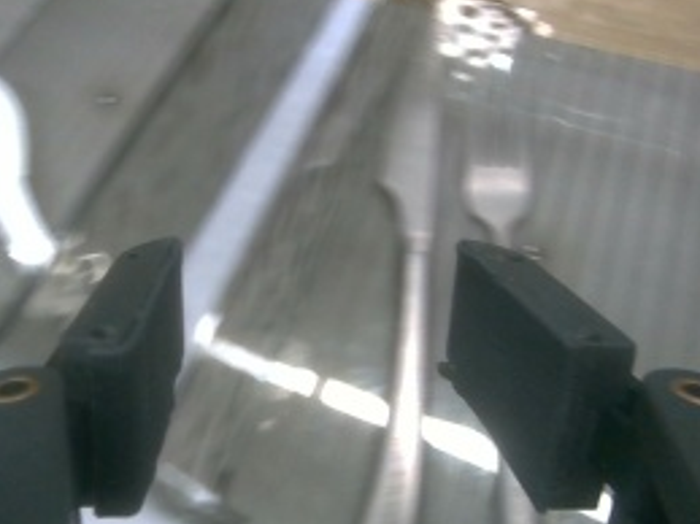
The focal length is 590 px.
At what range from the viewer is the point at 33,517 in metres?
0.047

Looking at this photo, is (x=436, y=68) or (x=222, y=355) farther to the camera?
(x=436, y=68)

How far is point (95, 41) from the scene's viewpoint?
279 millimetres

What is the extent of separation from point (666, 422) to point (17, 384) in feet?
0.232

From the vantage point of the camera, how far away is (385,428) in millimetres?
205

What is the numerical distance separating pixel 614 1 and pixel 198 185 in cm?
20.1

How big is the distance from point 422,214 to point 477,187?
2.6cm

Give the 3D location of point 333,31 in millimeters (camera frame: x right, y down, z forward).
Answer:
(-8, -112, 282)

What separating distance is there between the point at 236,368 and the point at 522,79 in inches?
6.97

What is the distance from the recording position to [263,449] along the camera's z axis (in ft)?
0.658

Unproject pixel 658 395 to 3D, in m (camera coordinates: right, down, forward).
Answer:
(0.033, 0.015, 0.071)

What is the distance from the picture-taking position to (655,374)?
7.4 centimetres

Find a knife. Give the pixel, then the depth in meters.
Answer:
[404, 365], 0.214 meters

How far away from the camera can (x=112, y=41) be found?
0.916 ft

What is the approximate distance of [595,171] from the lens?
0.250m

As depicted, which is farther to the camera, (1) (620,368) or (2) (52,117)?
(2) (52,117)

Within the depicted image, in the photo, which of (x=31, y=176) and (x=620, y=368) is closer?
(x=620, y=368)

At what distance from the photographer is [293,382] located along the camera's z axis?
210 millimetres
